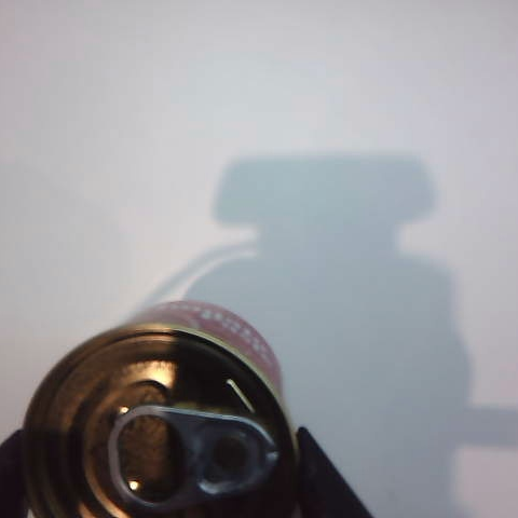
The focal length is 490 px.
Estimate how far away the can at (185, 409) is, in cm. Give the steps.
Physical size ≈ 5.0 cm
Edge pixels: (28, 409), (284, 409)
Size in the image = 284 - 28 = 256 px
Depth = focal length · physical size / size in the image = 490 · 5.0 / 256 = 9.6 cm
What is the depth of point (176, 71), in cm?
20.5
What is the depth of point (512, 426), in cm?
18.4
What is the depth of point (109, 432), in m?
0.10
